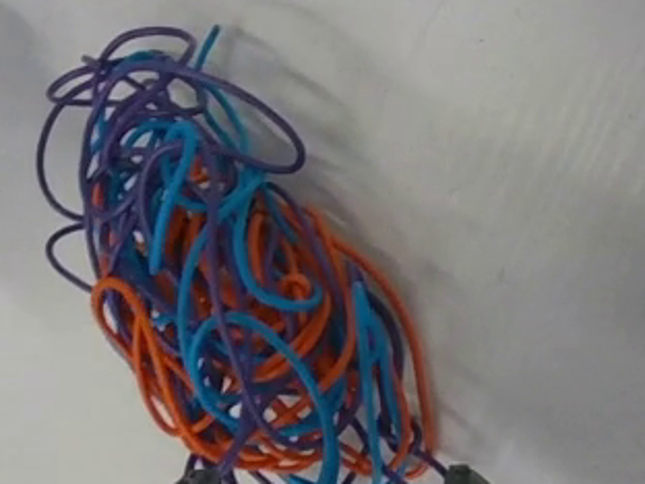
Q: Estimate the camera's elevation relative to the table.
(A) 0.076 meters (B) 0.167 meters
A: (B)
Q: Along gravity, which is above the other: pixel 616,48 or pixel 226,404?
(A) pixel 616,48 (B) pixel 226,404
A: (B)
